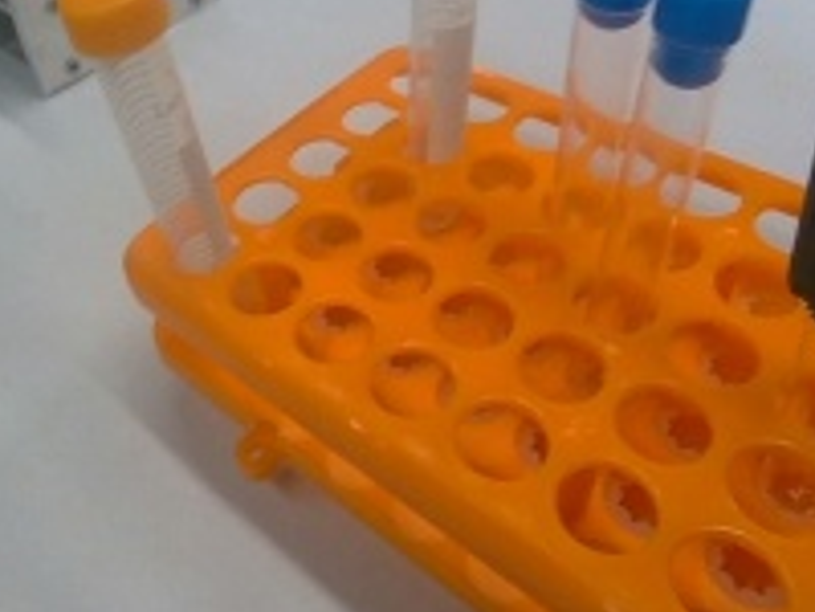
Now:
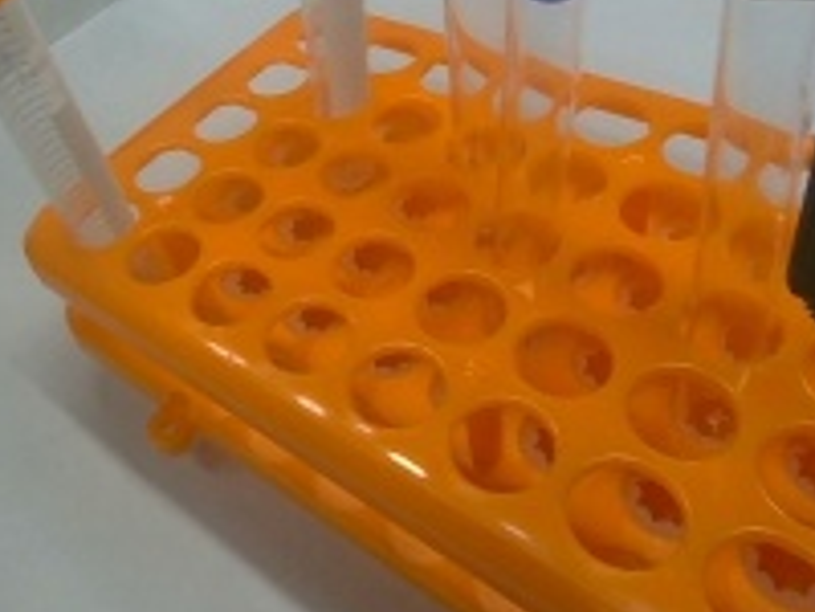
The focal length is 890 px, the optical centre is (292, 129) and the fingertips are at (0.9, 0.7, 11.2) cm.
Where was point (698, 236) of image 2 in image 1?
[795, 316]
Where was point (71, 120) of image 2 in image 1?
[194, 155]
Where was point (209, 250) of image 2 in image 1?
[310, 287]
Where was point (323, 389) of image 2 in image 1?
[426, 435]
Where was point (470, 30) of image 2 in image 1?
[591, 101]
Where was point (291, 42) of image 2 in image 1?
[383, 83]
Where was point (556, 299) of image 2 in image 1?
[653, 366]
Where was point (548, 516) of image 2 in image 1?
[650, 580]
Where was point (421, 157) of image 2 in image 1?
[516, 210]
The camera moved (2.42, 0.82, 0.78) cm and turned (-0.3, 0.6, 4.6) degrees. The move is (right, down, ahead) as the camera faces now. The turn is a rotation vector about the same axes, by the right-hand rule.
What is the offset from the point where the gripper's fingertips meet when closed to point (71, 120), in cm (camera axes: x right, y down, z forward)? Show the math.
Match in image 1: (194, 155)
Lens distortion: small
With the camera's turn undone = (194, 155) rotated by (0.3, -0.6, -4.6) degrees = (187, 159)
Disparity in x = 187 − 71 = 116 px
Pixels from centre = 187 − 292 = -105 px
Depth = (focal length × move right − pixels from centre × move ahead) / disparity = (890 × 2.42 − (-105) × 0.78) / 116 = (2153.8 − (-81.9)) / 116 = 2235.7 / 116 = 19.3 cm
Right of the camera = (x − centre x) × depth / focal length = (71 − 292) × 19.3 / 890 = -4.8 cm
Down from the camera = (y − centre y) × depth / focal length = (120 − 129) × 19.3 / 890 = -0.2 cm
Offset = (right, down, depth) − fingertips = (-4.8, -0.2, 19.3) − (0.9, 0.7, 11.2) = (-5.7, -0.9, 8.1) cm
Between the fingers? no
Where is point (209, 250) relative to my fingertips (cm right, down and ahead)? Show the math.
Match in image 1: (310, 287)
Lens distortion: small
With the camera's turn undone = (310, 287) rotated by (0.3, -0.6, -4.6) degrees = (313, 281)
Disparity in x = 313 − 209 = 104 px
Pixels from centre = 313 − 292 = 21 px
Depth = (focal length × move right − pixels from centre × move ahead) / disparity = (890 × 2.42 − 21 × 0.78) / 104 = (2153.8 − 16.38) / 104 = 2137.42 / 104 = 20.6 cm
Right of the camera = (x − centre x) × depth / focal length = (209 − 292) × 20.6 / 890 = -1.9 cm
Down from the camera = (y − centre y) × depth / focal length = (250 − 129) × 20.6 / 890 = 2.8 cm
Offset = (right, down, depth) − fingertips = (-1.9, 2.8, 20.6) − (0.9, 0.7, 11.2) = (-2.8, 2.1, 9.4) cm
Between the fingers? no
